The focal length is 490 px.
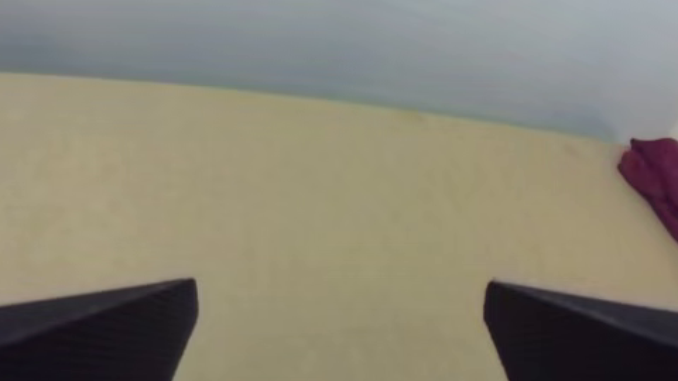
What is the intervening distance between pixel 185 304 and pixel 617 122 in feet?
3.79

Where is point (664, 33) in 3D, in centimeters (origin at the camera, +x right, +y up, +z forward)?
(69.0, 32.5, 82.4)

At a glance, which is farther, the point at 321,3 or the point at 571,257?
the point at 321,3

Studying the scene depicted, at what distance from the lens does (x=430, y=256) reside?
1.569 ft

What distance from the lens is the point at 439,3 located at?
67.5 centimetres

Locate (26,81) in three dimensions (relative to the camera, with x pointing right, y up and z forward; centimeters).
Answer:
(-34.8, 11.8, 45.2)

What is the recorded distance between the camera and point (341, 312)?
0.40 meters

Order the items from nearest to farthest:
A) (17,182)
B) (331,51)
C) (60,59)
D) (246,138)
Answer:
(17,182) → (246,138) → (60,59) → (331,51)

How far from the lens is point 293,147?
1.711 feet

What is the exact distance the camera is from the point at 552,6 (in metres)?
0.72

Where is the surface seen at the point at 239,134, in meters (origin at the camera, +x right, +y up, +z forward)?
(-0.106, 0.059, 0.509)

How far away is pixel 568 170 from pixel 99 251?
0.66 meters

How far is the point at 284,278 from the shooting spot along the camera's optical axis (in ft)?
1.33

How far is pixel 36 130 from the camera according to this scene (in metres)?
0.41

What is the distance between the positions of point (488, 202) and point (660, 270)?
0.32 m

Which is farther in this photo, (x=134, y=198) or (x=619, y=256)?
(x=619, y=256)

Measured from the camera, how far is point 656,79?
92.8cm

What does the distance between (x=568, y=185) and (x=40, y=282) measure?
0.67 metres

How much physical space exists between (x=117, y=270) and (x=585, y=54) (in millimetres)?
861

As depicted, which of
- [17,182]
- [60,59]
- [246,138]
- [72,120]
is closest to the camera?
[17,182]

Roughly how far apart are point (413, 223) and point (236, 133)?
8.25 inches

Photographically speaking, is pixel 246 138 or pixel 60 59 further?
pixel 60 59

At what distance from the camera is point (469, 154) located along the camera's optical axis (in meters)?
0.63
